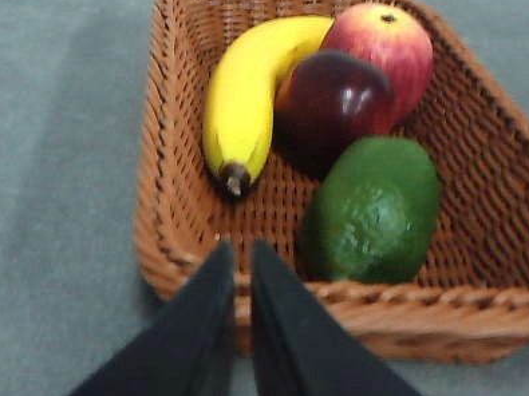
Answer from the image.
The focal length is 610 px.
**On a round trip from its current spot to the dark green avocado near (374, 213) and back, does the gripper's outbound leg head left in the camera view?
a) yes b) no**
b) no

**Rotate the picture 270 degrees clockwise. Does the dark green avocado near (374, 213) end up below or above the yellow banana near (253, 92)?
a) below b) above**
b) above

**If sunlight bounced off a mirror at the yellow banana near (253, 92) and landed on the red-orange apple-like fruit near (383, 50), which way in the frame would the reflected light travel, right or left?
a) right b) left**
a) right

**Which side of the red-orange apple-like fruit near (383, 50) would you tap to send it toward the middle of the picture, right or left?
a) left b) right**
b) right

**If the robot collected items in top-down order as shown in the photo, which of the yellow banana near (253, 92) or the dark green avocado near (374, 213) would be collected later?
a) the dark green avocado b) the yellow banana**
a) the dark green avocado

